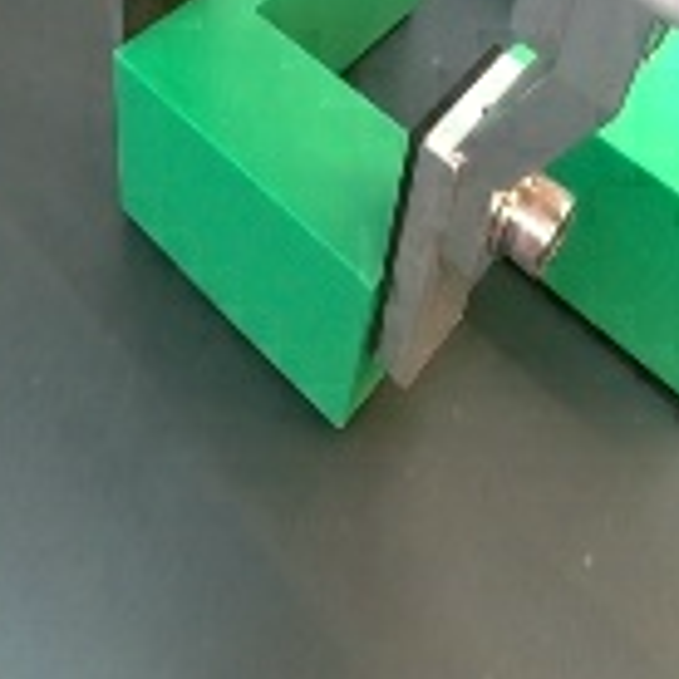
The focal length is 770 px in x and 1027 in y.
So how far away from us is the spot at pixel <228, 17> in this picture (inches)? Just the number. 6.4
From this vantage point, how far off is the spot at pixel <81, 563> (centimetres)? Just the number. 12.5
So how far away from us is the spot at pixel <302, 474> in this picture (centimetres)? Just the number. 14.2
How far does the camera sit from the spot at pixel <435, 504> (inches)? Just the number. 5.7
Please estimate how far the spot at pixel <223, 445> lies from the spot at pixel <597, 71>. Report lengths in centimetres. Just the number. 7.8
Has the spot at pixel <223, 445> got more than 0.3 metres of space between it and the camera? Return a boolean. false
